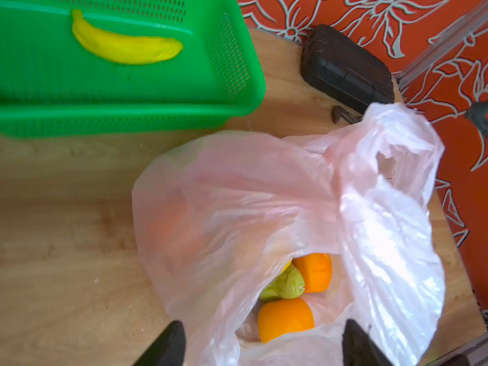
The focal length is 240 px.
If the robot picked up the green basket at pixel (7, 73), which horizontal direction would it need to carry it to reach the fruit at pixel (286, 316)? Right
Does the yellow banana at pixel (118, 48) appear to the left or to the right of the fruit at pixel (286, 316) in the frame? Left
The yellow banana at pixel (118, 48) stays put; to reach it, must the plastic bag at pixel (246, 200) move farther from the camera or closer to it? Farther
